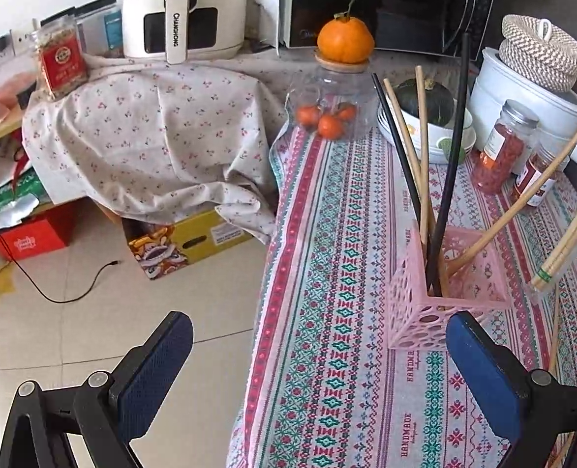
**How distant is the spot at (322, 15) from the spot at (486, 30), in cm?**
45.2 centimetres

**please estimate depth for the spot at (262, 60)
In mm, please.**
479 millimetres

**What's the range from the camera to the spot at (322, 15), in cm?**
40.4 centimetres

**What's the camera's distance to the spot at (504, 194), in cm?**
40.6 centimetres

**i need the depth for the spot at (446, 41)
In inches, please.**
18.9 inches

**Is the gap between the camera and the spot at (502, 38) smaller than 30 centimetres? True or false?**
false

